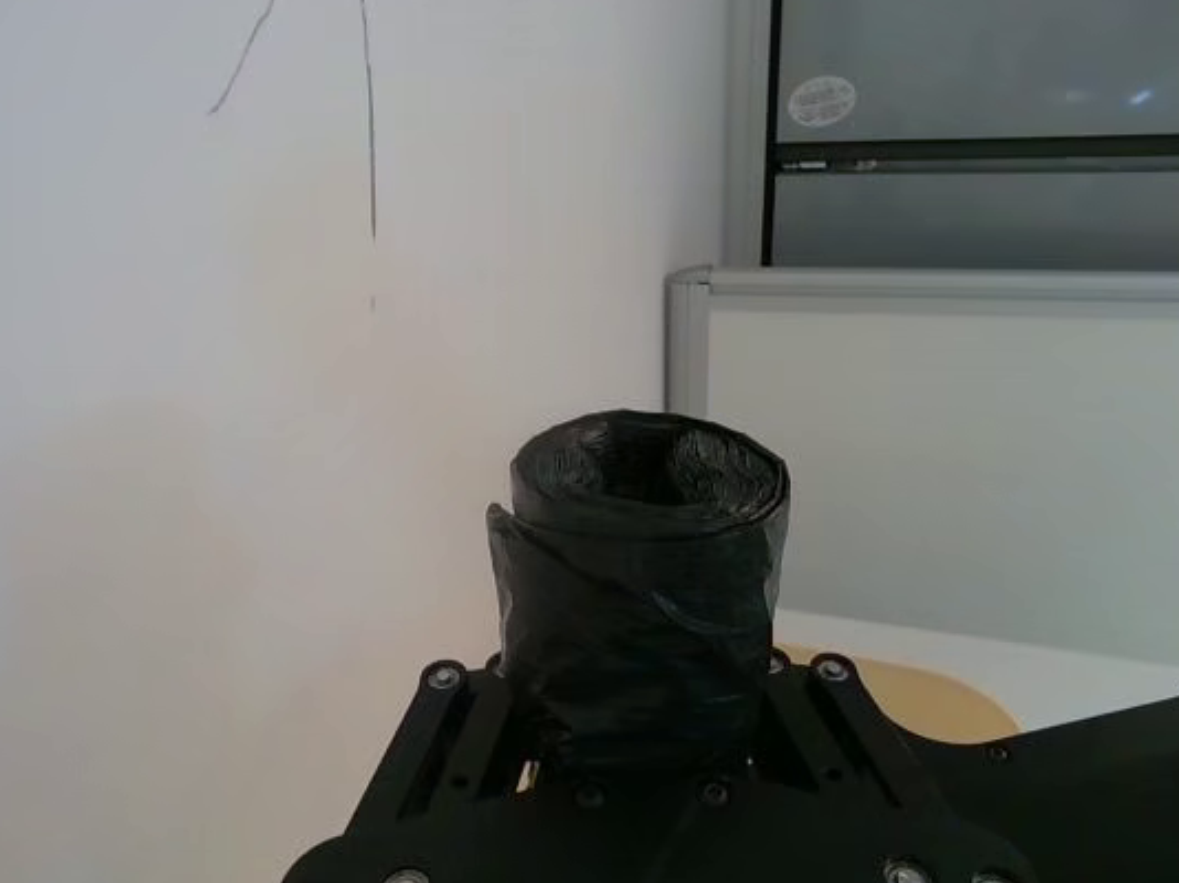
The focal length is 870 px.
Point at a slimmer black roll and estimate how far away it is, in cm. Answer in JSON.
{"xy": [639, 546], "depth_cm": 12.2}
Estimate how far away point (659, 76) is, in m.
0.665
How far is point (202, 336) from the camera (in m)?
0.242
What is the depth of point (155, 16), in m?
0.208
